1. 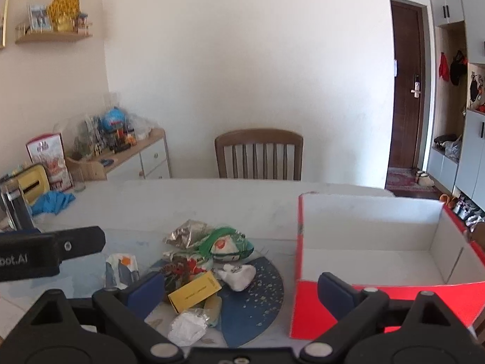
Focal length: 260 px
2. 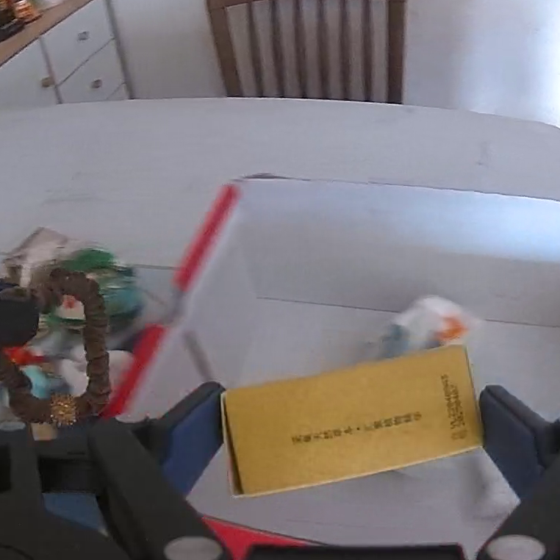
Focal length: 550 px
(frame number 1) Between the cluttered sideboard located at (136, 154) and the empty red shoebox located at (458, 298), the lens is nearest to the empty red shoebox.
